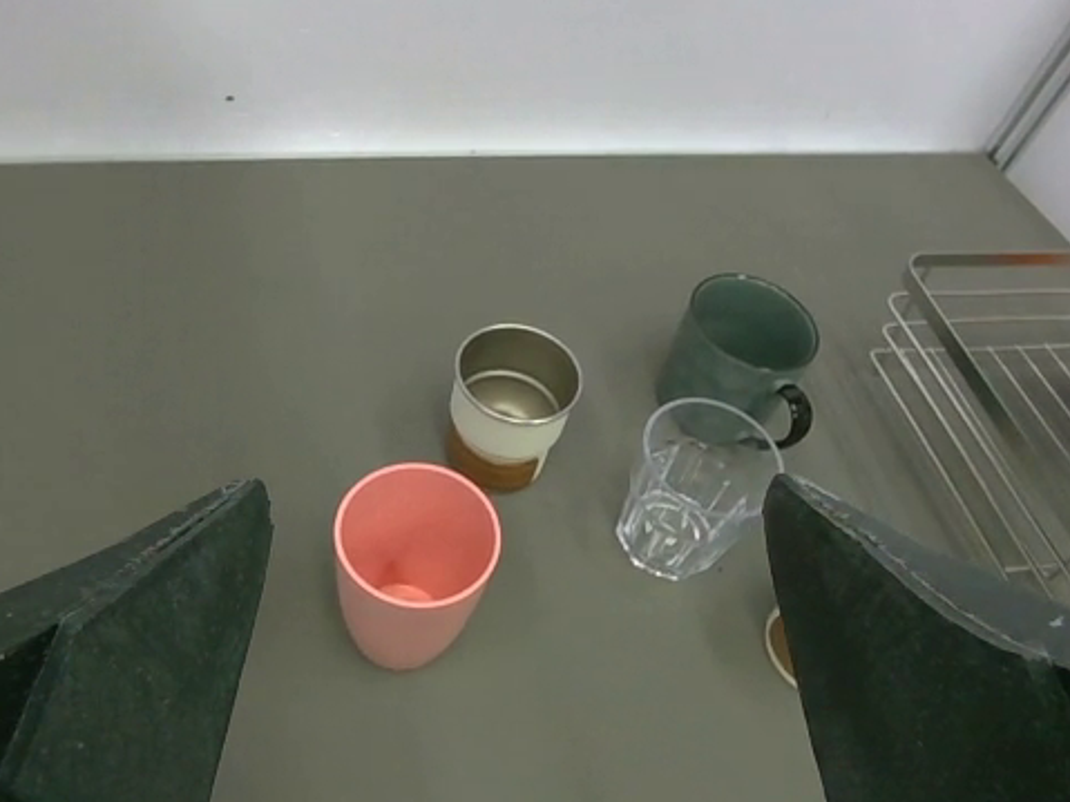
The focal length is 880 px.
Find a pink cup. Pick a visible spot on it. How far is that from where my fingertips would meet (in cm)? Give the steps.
Where the fingertips would meet: pixel (515, 498), depth ≈ 14.9 cm
Pink cup: pixel (416, 528), depth ≈ 47.0 cm
Ahead = object depth − fingertip depth = 47.0 − 14.9 = 32.1 cm
Right of the fingertips ≈ -5.1 cm
Down from the fingertips ≈ 5.8 cm
Distance = √(ahead² + right² + down²) = √(32.1² + (-5.1)² + 5.8²) = 33.0 cm
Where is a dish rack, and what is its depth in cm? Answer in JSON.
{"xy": [972, 371], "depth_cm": 57.5}
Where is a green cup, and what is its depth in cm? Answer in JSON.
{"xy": [753, 316], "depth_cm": 61.7}
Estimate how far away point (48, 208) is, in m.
0.658
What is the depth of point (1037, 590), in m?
0.590
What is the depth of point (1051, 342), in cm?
77.0
